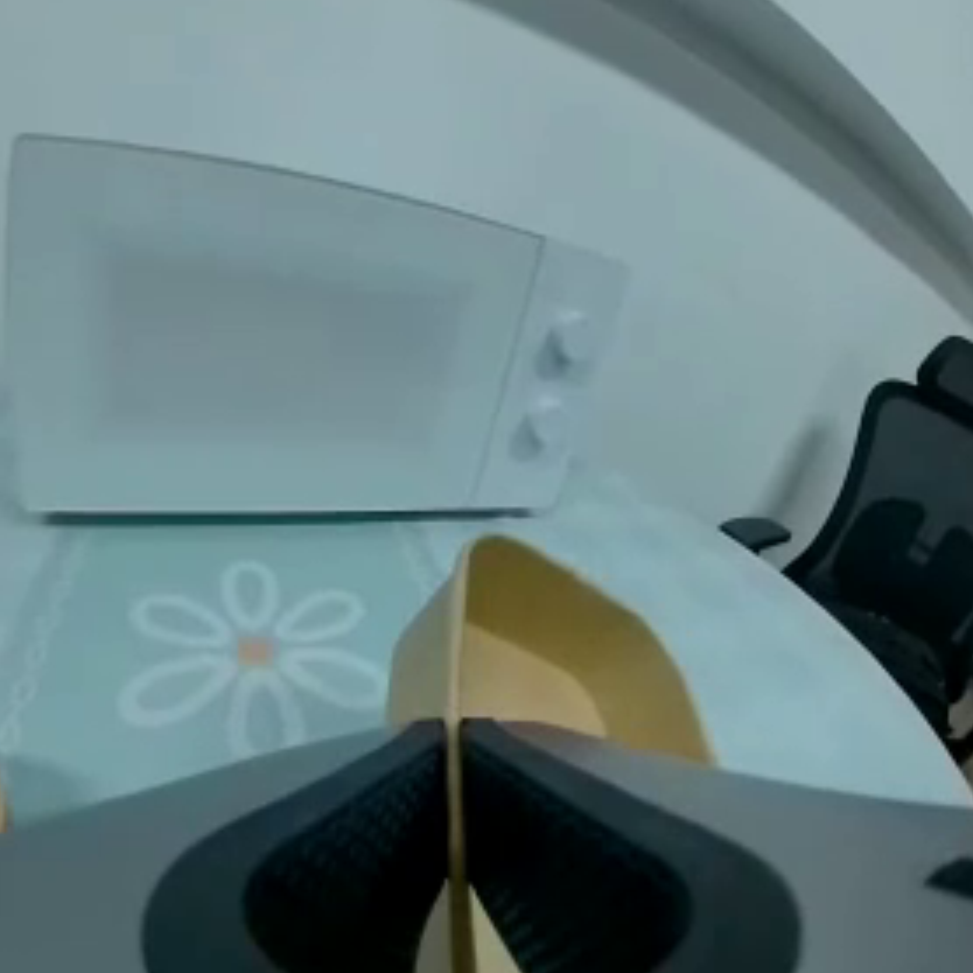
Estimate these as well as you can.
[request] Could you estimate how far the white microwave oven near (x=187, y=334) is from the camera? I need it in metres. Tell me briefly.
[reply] The estimated depth of the white microwave oven near (x=187, y=334) from the camera is 0.308 m.
